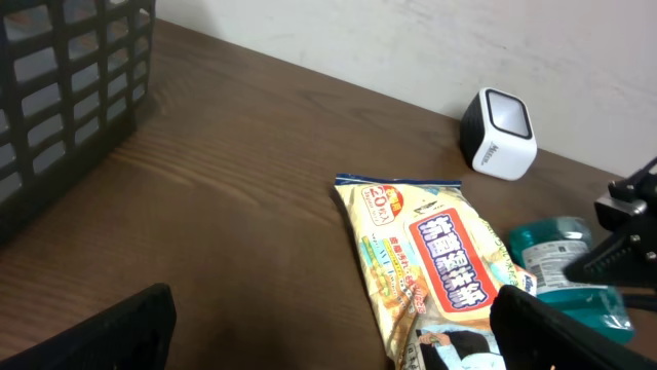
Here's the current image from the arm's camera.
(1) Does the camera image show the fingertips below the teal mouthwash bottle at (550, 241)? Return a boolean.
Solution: True.
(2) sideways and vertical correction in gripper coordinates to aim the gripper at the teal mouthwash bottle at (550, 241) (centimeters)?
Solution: Right by 22 centimeters, down by 12 centimeters.
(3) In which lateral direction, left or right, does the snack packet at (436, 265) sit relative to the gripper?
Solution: Right.
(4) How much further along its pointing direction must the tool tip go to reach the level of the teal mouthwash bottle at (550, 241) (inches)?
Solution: 8 inches.
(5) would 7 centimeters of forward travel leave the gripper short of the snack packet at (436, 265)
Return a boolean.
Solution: True
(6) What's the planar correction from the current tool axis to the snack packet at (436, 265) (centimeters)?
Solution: Right by 9 centimeters, down by 10 centimeters.
